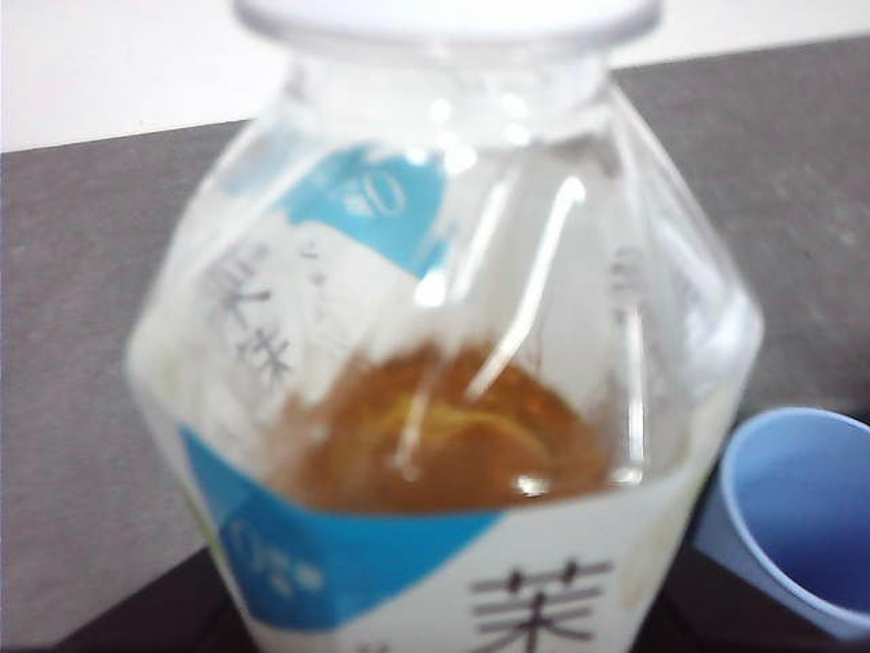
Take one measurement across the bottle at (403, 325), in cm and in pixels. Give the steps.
Physical size: about 44.3 cm
Endpoints: (136, 325), (760, 325)
Size in pixels = 760 - 136 = 624 px
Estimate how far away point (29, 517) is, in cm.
36.8
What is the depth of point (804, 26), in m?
0.65
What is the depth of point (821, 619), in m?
0.21
